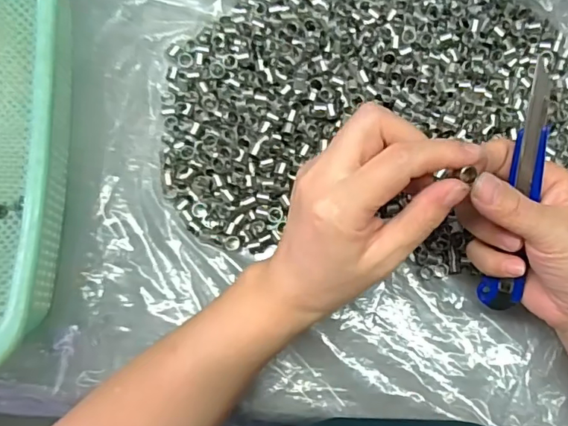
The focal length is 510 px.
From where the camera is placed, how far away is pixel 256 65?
0.37m

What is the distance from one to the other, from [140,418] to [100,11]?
0.905 ft

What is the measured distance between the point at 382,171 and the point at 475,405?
0.20 meters

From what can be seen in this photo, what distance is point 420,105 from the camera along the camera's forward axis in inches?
13.48

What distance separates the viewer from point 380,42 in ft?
1.15

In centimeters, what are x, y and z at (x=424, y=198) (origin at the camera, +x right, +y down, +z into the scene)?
(6.8, -0.7, 23.8)

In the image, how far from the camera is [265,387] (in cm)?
34.8

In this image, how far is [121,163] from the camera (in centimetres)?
38.8

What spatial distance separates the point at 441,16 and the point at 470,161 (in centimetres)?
16.8

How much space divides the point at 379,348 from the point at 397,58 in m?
0.20

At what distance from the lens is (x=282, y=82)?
14.43 inches

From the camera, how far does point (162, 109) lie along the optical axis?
1.293 ft

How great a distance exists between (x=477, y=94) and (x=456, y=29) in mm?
47

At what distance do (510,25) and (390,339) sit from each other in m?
0.24

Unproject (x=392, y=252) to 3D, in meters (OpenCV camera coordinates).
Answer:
(0.055, 0.020, 0.248)

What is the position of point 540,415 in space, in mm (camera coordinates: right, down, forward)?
(177, 141, 316)

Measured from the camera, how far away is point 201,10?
1.315 feet

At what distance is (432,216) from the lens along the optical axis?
23.9cm
